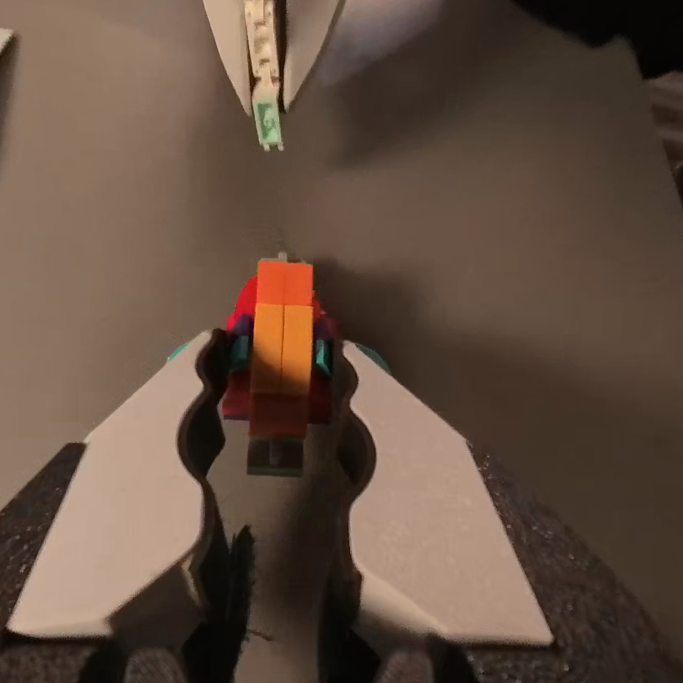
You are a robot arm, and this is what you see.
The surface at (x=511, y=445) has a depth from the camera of 19 centimetres.
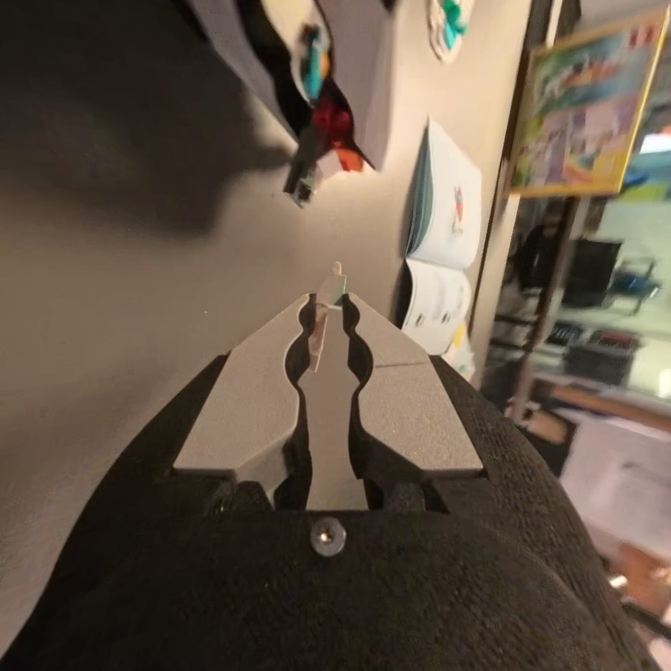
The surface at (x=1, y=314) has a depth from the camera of 10 centimetres.
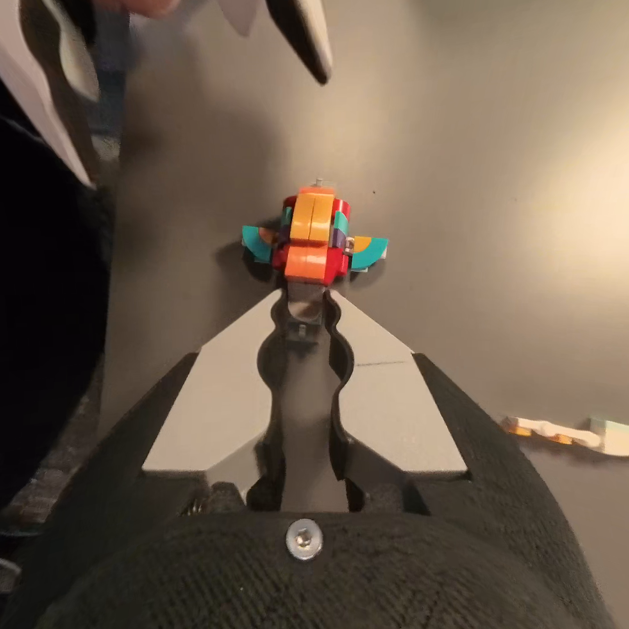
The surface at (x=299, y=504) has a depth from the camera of 14 centimetres.
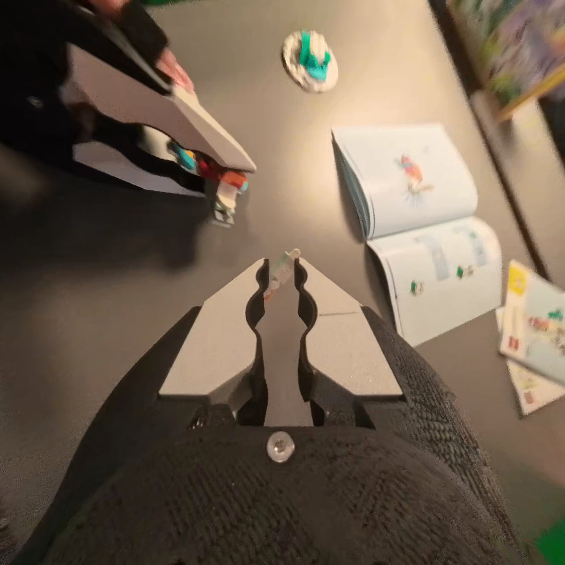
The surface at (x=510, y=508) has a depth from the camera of 26 centimetres.
